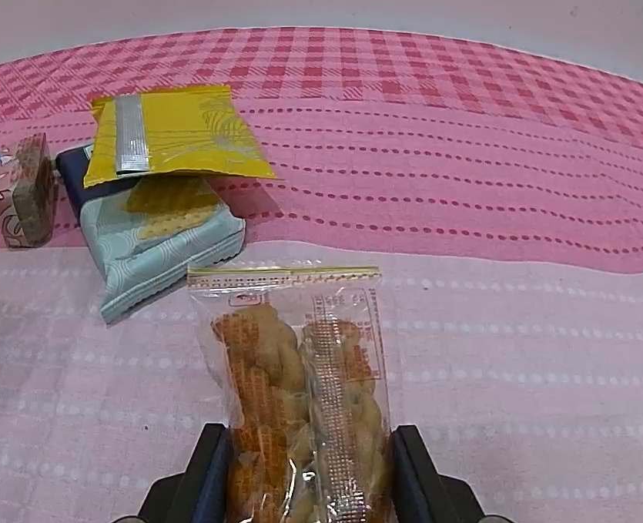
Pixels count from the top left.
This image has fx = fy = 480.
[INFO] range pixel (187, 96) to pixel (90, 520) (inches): 7.1
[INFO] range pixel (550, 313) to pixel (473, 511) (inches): 4.2
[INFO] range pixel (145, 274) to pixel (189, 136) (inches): 2.3
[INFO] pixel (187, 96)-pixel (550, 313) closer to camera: pixel (550, 313)
